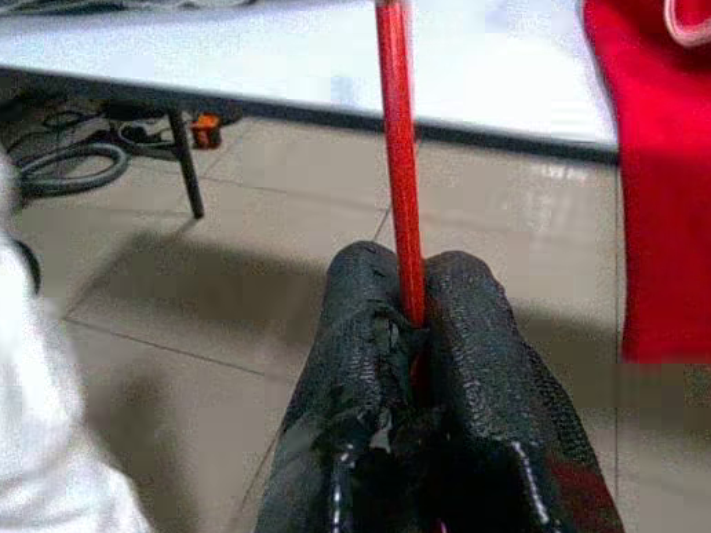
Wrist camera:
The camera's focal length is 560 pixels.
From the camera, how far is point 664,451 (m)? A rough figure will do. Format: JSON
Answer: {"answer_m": 0.87}
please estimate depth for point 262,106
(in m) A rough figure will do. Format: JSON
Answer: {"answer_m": 0.36}
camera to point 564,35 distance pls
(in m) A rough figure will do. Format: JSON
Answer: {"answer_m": 0.40}
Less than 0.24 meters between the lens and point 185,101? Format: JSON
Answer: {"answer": false}
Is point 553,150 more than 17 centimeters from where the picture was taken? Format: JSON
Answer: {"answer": true}
